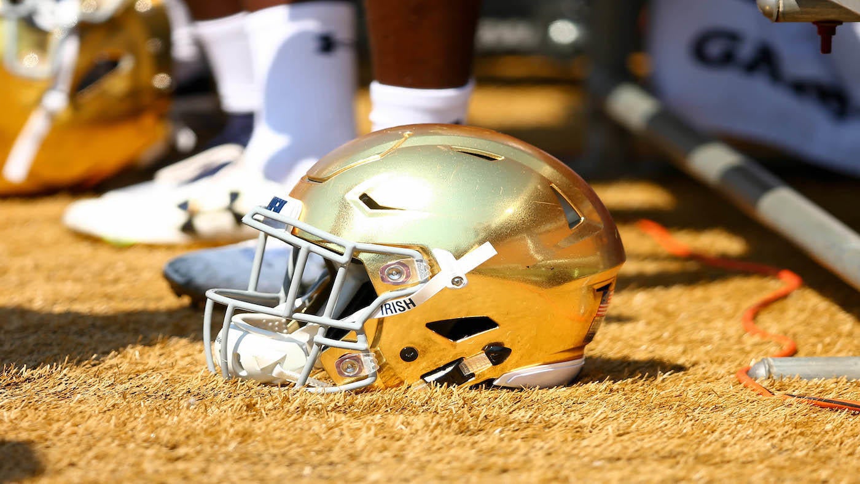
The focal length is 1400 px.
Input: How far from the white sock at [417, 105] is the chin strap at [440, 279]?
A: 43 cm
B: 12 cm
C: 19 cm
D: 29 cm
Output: D
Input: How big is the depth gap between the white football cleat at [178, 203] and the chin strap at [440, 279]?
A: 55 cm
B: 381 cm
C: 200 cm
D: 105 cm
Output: A
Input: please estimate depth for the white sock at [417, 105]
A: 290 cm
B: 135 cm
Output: B
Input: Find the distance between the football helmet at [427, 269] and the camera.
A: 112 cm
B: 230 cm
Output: A
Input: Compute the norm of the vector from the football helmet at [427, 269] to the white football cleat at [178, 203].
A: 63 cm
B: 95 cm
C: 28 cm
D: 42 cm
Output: A
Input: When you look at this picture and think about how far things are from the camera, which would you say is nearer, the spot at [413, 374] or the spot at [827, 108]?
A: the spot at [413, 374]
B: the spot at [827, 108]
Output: A
